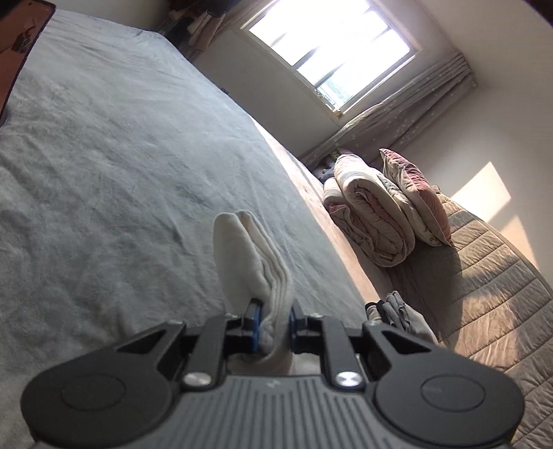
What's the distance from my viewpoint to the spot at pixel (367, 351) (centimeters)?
8.3 cm.
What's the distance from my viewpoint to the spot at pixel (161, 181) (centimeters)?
35.1 cm.
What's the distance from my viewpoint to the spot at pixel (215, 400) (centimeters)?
5.2 cm.
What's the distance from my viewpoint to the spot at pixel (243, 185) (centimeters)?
59.2 cm.
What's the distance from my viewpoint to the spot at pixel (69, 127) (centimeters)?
24.3 cm.
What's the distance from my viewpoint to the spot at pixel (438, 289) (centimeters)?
101.8 cm.
